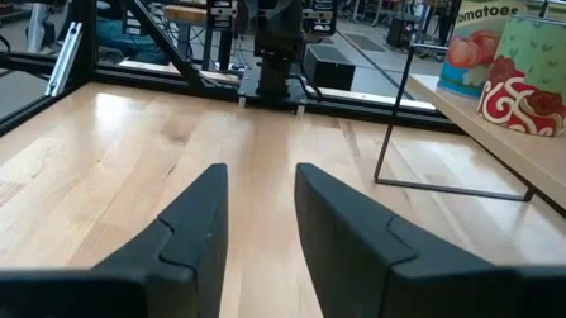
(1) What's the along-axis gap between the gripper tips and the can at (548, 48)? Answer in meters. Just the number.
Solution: 0.199
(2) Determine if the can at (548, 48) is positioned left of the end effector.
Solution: no
